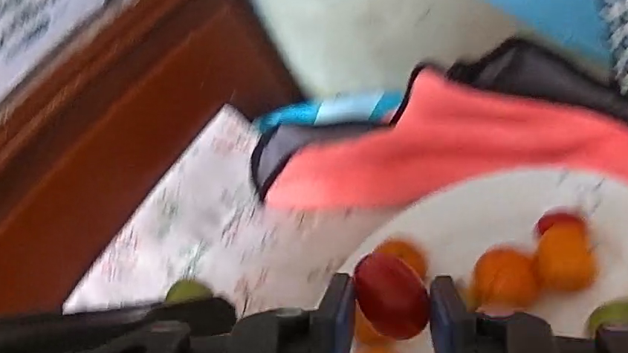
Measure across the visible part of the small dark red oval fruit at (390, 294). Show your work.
Actual size ≈ 2.2 cm
Opposite edges: (361, 259), (420, 331)
Size in pixels = √((420 − 361)² + (331 − 259)²) = 93 px
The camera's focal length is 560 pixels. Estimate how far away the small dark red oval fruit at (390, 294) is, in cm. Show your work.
Distance from the camera = focal length × actual size ÷ size in pixels = 560 × 2.2 ÷ 93 = 13.2 cm
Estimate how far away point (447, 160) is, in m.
0.346
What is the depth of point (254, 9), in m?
0.525
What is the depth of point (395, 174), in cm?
36.1
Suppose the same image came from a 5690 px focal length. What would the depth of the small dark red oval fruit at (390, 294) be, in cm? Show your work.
Distance from the camera = focal length × actual size ÷ size in pixels = 5690 × 2.2 ÷ 93 = 134.6 cm
